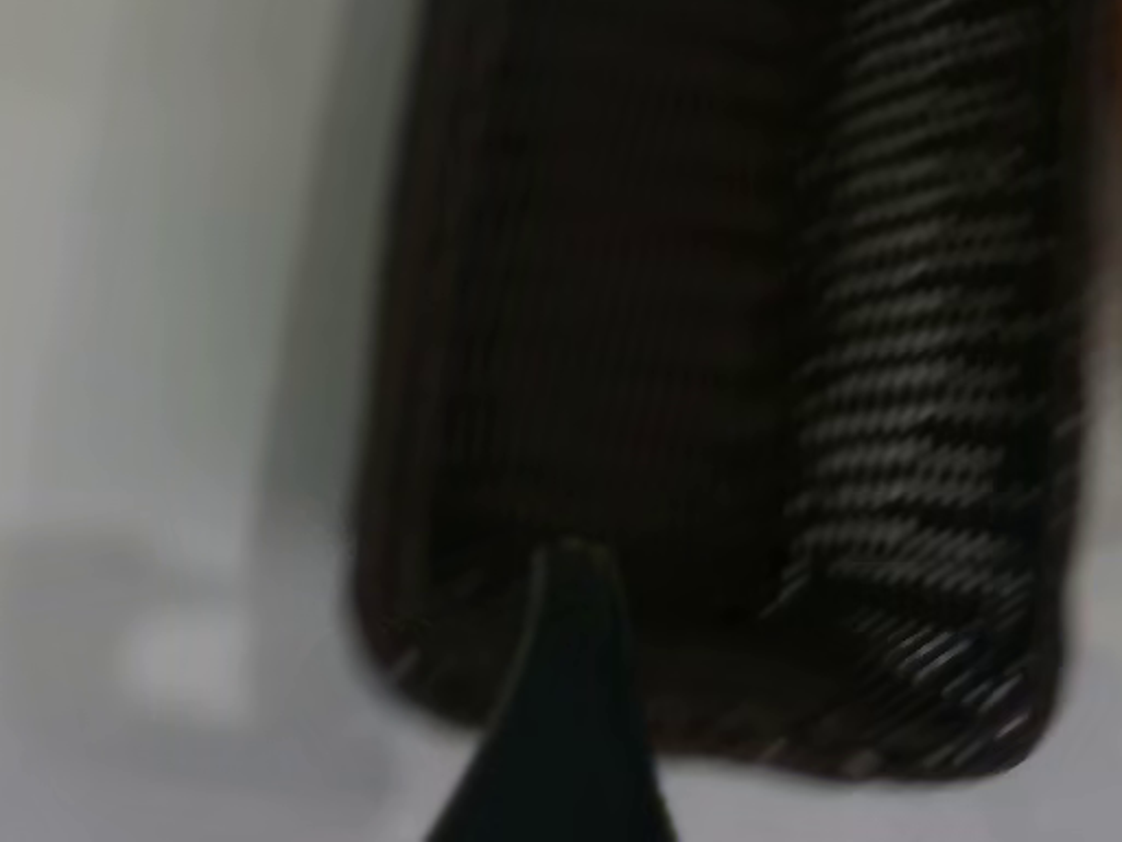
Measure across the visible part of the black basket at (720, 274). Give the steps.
Physical size: about 19.0 cm
Opposite edges: (384, 255), (1089, 293)
Size in pixels = sqrt((1089 - 384)^2 + (293 - 255)^2) = 706 px
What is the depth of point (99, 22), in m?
0.410
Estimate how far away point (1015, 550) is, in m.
0.359
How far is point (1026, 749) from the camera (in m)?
0.339
